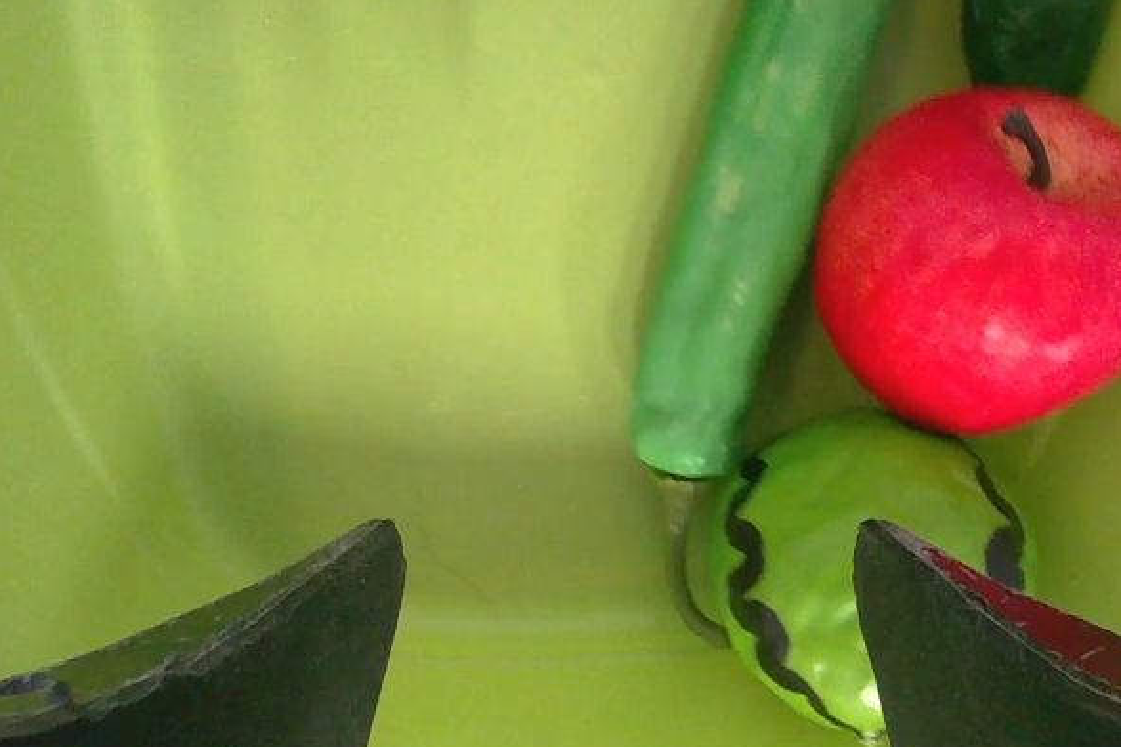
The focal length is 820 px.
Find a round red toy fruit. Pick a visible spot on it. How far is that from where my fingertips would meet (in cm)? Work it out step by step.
Where the fingertips would meet: at (628, 537), depth ≈ 14.9 cm
Round red toy fruit: at (1003, 237), depth ≈ 16.1 cm
Forward = object depth − fingertip depth = 16.1 − 14.9 = 1.2 cm
Right of the fingertips ≈ 7.4 cm
Down from the fingertips ≈ -5.8 cm
Distance = √(forward² + right² + down²) = √(1.2² + 7.4² + (-5.8)²) = 9.5 cm
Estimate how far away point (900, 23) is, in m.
0.206
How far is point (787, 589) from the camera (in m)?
0.186
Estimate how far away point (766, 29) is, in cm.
18.7
